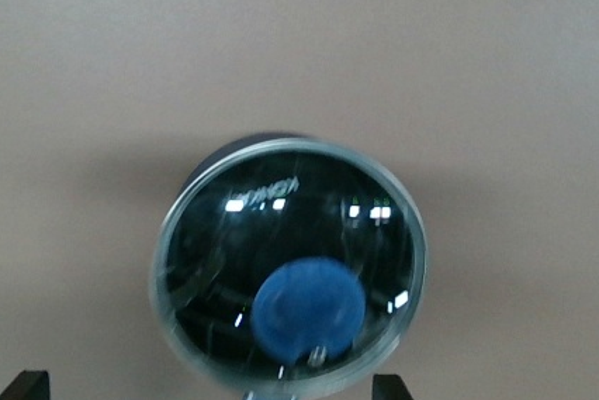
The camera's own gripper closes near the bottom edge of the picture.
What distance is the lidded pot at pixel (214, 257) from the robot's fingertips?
around 0.168 meters
